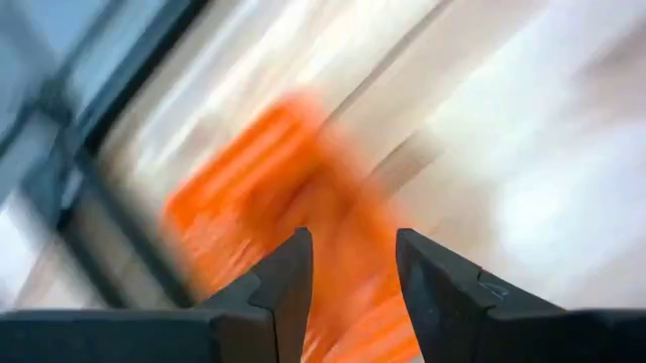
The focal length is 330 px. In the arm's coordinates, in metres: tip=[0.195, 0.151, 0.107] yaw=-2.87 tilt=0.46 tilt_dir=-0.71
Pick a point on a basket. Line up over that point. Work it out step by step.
Basket: at (252, 192)
Spot straight below the gripper: (387, 217)
Error right in the image ≈ -0.098 m
Error up in the image ≈ 0.017 m
Image right, in the arm's axes = (cos(yaw), sin(yaw)) = (cos(-2.87), sin(-2.87)) = (-0.963, -0.268)
Image up, in the arm's axes = (-sin(yaw), cos(yaw)) = (0.268, -0.963)
Move = error right × image right + error up × image up = -0.098 × (-0.963, -0.268) + 0.017 × (0.268, -0.963) = (0.099, 0.010) m
New position = tip + move = (0.195, 0.151) + (0.099, 0.010) = (0.294, 0.161) m
Length of the move = √(0.099² + 0.010²) = 0.100 m
Lined up already (within 0.02 m)? 0.100 ≥ 0.02, so no
